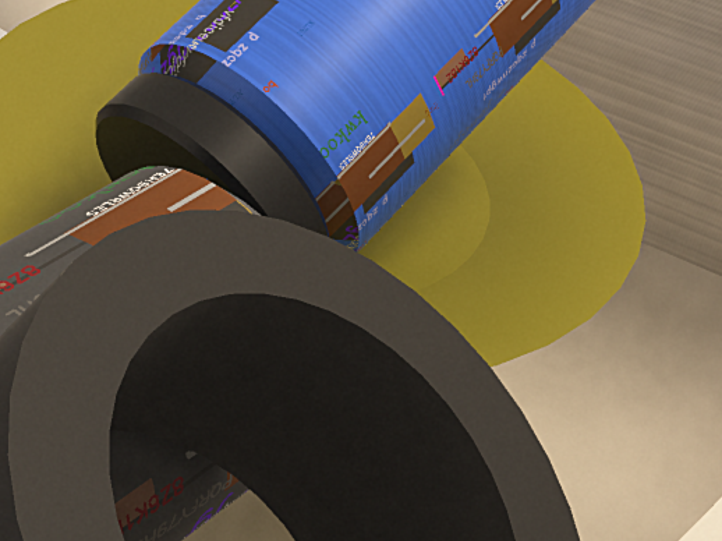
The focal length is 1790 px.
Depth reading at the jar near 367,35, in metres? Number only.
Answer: 0.404
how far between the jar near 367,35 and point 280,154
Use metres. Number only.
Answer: 0.034
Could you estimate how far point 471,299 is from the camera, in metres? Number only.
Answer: 0.445
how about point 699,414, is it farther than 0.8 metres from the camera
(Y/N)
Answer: N.
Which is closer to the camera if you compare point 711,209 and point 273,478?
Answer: point 273,478
